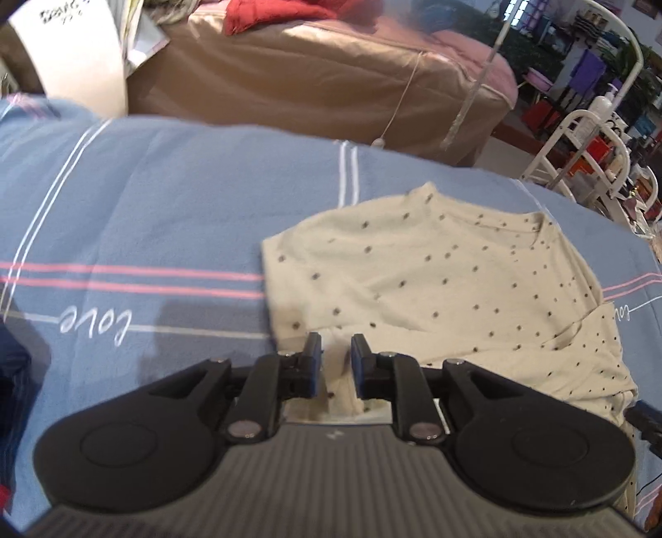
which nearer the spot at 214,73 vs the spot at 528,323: The spot at 528,323.
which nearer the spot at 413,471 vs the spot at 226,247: The spot at 413,471.
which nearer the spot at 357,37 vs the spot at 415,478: The spot at 415,478.
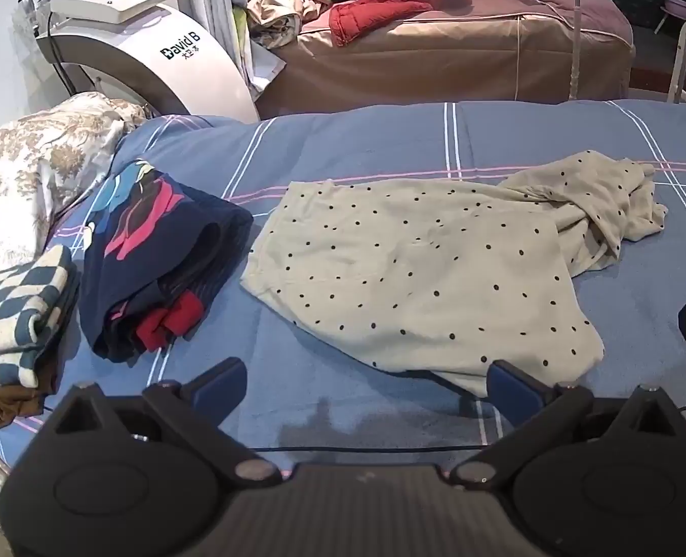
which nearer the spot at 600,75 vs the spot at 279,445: The spot at 279,445.
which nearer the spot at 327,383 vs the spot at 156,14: The spot at 327,383.
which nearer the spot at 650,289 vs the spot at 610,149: The spot at 650,289.
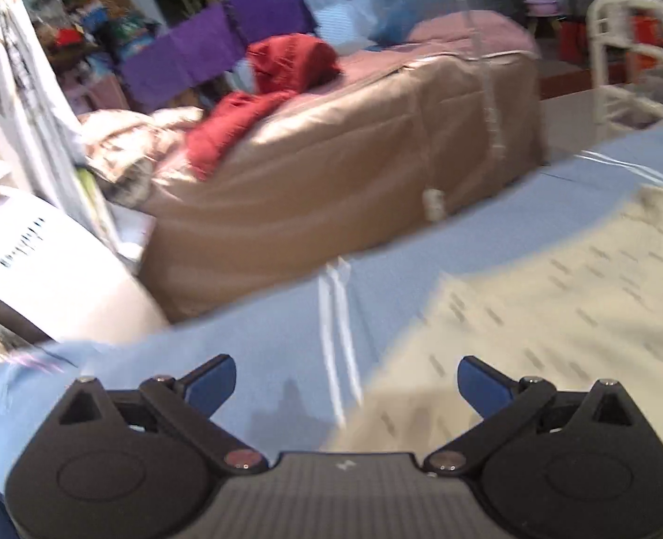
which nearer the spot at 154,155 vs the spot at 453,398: The spot at 453,398.
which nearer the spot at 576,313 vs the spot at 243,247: The spot at 576,313.
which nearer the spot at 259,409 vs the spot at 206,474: The spot at 206,474.
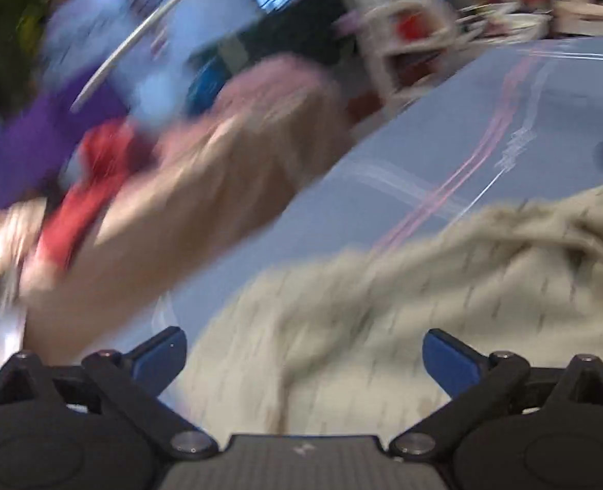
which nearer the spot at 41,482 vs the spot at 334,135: The spot at 41,482.
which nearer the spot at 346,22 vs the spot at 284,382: The spot at 284,382.
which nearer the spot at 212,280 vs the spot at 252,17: The spot at 212,280.
